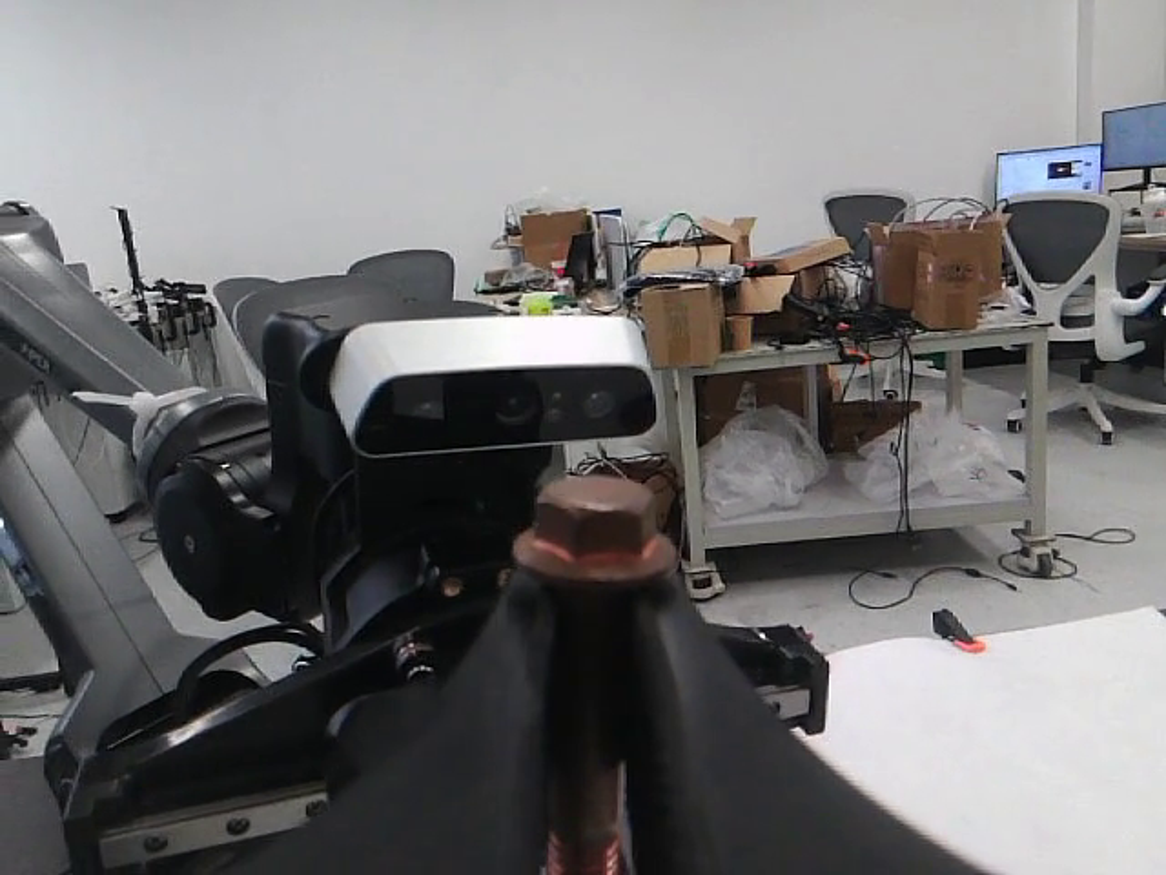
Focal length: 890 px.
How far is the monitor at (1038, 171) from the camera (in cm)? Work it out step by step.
Actual size ~ 42.9 cm
Endpoints: (997, 175), (1101, 167)
Apparent size = sqrt((1101 - 997)**2 + (175 - 167)**2) = 104 px
Distance from the camera = focal length * actual size / apparent size = 890 * 42.9 / 104 = 367.1 cm
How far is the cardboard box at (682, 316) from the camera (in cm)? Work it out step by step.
Actual size ~ 18.5 cm
Endpoints: (681, 287), (685, 365)
Apparent size = sqrt((685 - 681)**2 + (365 - 287)**2) = 78 px
Distance from the camera = focal length * actual size / apparent size = 890 * 18.5 / 78 = 211.1 cm
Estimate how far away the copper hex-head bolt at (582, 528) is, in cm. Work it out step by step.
Actual size ~ 1.6 cm
Endpoints: (534, 525), (661, 534)
Apparent size = sqrt((661 - 534)**2 + (534 - 525)**2) = 127 px
Distance from the camera = focal length * actual size / apparent size = 890 * 1.6 / 127 = 11.2 cm
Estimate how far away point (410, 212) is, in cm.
351.1
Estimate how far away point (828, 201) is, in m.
3.678
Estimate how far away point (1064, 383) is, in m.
3.291
